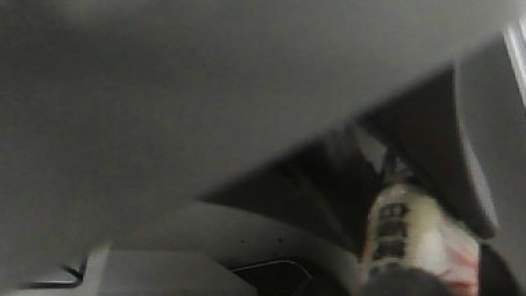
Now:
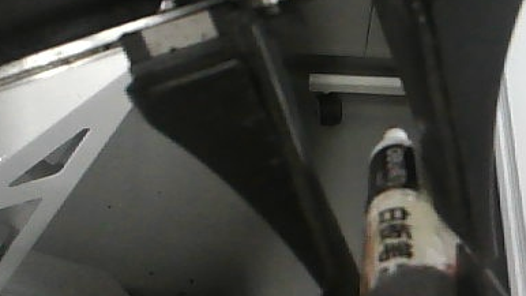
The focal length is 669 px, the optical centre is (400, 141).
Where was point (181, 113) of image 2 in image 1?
moved
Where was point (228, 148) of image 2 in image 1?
moved
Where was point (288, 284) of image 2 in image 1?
hidden
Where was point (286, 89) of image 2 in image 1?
moved
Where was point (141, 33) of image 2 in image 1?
moved
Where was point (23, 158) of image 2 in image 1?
hidden
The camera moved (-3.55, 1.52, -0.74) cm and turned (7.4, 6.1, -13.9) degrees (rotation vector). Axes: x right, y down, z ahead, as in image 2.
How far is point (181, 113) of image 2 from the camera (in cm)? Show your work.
In image 1: it moved, so can't triangulate
Depth ≈ 12.6 cm
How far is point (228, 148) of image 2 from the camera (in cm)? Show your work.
In image 1: it moved, so can't triangulate
Depth ≈ 13.3 cm
